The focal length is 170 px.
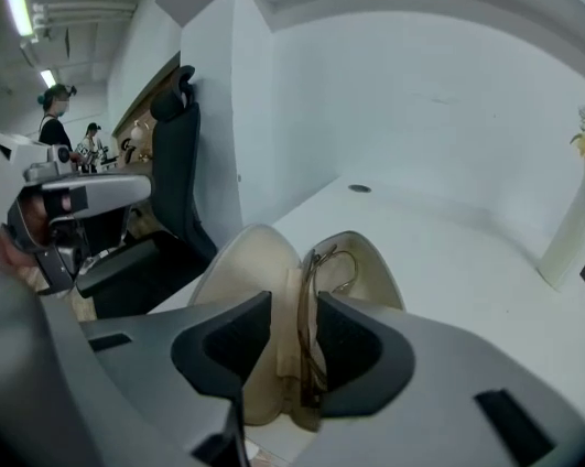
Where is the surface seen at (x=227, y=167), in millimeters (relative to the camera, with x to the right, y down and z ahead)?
(-245, -240, 566)

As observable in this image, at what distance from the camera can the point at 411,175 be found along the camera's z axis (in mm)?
432

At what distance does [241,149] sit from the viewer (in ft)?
1.734

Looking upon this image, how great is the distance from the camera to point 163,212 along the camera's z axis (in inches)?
23.91

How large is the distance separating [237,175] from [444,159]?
0.683 m

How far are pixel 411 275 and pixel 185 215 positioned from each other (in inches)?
24.14

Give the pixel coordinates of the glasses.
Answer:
[306,295]

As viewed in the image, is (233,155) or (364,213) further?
(233,155)

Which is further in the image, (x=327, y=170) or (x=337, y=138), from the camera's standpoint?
(x=327, y=170)

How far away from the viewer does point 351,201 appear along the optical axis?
384 mm

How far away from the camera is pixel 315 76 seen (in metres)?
0.416

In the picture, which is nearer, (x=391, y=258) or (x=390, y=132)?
(x=391, y=258)

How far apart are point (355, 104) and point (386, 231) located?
42.7cm

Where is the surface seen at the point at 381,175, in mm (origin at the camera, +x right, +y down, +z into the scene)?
(295, -185, 483)

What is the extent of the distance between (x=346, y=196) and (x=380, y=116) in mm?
290

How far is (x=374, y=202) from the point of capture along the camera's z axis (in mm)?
380

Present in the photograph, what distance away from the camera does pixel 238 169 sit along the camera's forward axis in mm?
550

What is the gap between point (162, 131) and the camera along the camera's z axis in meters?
0.529
